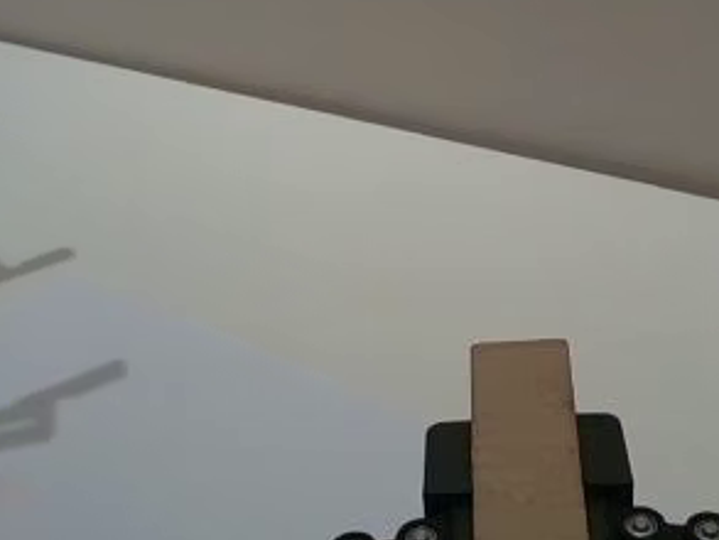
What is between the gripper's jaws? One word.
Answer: Block
Which of these two is further from the camera: point x=202, y=271, the spot seen at x=521, y=411?
Answer: point x=202, y=271
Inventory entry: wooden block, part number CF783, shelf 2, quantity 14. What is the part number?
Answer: CF783
Estimate the camera's range to point x=106, y=514. (in cm)
Answer: 32.3
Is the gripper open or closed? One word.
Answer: Closed
Tell me the distance from the viewpoint to point x=651, y=67. (in cm)
Answer: 39.7
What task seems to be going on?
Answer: A robot gripper is holding and moving a tan rectangular block over a white surface.
